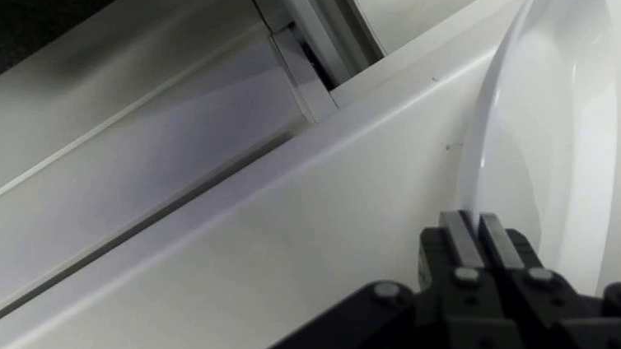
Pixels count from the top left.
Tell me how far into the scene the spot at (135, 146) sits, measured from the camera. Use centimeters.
Roughly 46.6cm.
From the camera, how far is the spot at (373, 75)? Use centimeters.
That's 38.6cm.
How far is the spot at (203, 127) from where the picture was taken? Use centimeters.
Looks like 41.6cm.
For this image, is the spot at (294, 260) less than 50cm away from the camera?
Yep
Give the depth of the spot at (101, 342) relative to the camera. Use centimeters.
It's 33.5cm away.
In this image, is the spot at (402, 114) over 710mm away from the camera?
Nope
